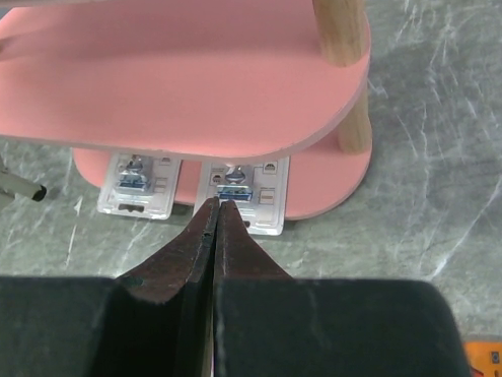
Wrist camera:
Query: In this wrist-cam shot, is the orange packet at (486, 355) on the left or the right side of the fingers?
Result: My answer: right.
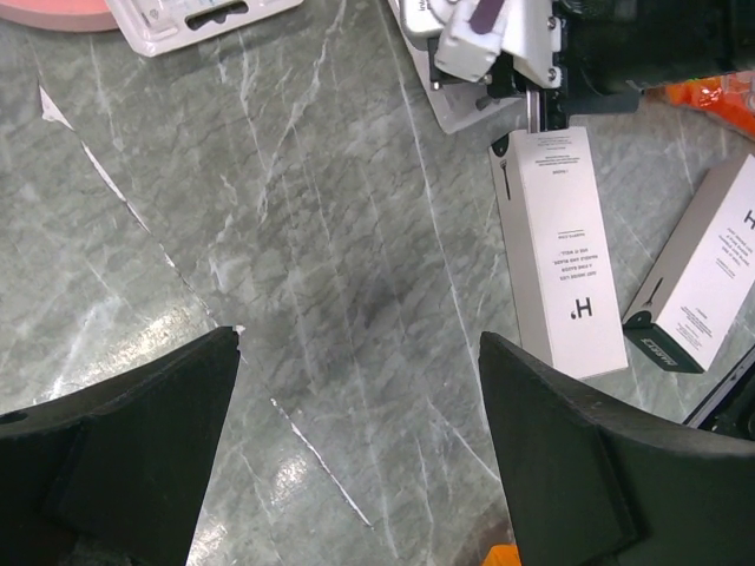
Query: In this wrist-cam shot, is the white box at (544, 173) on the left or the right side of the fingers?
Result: My answer: right.
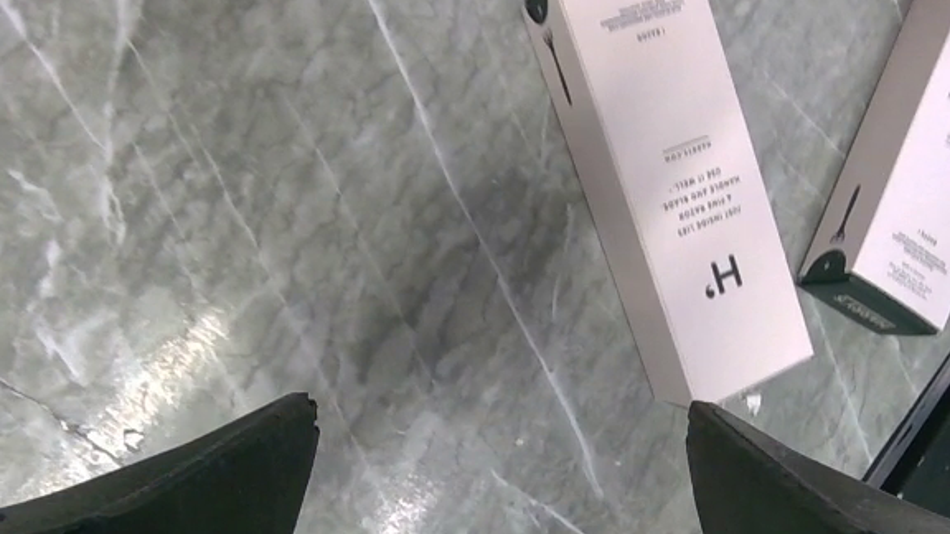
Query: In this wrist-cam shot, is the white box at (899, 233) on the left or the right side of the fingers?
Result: My answer: right.
